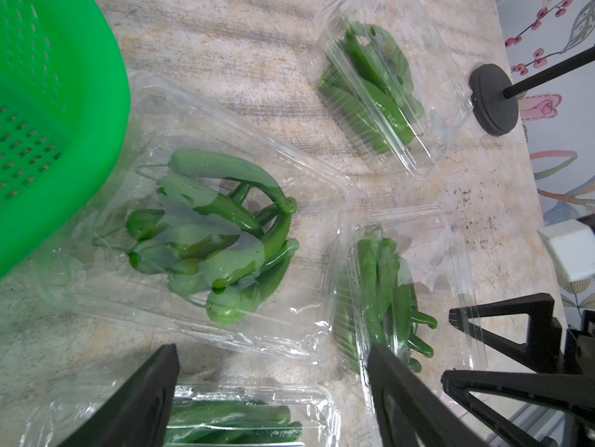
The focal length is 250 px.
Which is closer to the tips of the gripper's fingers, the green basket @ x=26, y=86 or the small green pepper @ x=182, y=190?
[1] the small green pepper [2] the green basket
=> 1
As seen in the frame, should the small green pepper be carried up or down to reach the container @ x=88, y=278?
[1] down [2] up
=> 1
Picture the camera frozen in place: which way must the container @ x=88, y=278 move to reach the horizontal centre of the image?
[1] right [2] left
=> 1
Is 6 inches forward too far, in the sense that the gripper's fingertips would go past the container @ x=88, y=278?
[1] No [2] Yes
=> 2
